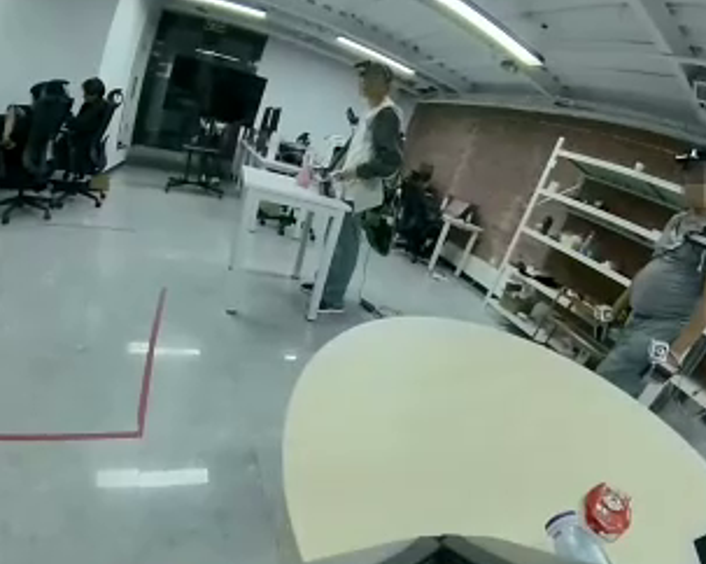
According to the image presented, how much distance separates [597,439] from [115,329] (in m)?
2.03

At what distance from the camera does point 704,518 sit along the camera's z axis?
1.131 feet

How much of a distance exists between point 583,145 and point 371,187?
2936mm

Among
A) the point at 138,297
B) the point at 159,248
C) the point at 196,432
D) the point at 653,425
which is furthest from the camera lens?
the point at 159,248

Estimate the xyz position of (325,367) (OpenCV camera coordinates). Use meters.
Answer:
(-0.044, 0.126, 0.524)

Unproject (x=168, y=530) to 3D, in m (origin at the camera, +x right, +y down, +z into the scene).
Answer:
(-0.569, 0.668, 0.826)

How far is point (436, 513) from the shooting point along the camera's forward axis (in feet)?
1.03

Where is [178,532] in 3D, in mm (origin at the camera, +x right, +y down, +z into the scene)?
(-541, 675, 826)

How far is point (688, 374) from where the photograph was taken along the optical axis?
1.94 meters

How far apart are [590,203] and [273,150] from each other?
3206 mm

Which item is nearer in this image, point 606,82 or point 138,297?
point 138,297

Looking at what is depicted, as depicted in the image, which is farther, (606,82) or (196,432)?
(606,82)

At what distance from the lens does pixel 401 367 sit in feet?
1.96

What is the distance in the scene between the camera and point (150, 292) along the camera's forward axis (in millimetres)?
2118

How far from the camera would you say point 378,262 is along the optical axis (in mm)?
4208

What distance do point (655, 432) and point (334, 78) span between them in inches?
255.75

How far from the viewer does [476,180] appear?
16.532ft

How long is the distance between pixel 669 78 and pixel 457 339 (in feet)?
11.31

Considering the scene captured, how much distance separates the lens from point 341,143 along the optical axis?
13.185ft

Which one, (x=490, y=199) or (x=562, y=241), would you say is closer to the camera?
(x=562, y=241)

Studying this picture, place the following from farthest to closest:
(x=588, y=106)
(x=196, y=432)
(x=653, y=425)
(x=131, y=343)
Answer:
(x=588, y=106) → (x=131, y=343) → (x=196, y=432) → (x=653, y=425)

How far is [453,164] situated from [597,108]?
2.52 metres

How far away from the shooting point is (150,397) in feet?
4.31
